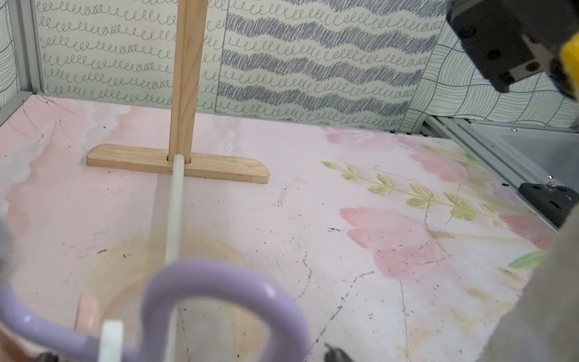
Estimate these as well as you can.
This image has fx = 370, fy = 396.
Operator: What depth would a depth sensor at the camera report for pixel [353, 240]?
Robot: 423 millimetres
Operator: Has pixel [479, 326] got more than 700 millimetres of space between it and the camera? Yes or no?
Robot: No
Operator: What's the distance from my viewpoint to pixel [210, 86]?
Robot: 649 millimetres
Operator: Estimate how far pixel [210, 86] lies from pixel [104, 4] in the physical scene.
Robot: 221 millimetres
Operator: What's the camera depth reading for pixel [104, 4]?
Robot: 534 millimetres
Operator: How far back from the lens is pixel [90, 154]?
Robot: 403 millimetres
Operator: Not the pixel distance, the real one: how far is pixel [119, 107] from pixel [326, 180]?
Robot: 329 millimetres
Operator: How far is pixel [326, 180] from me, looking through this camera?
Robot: 506 millimetres
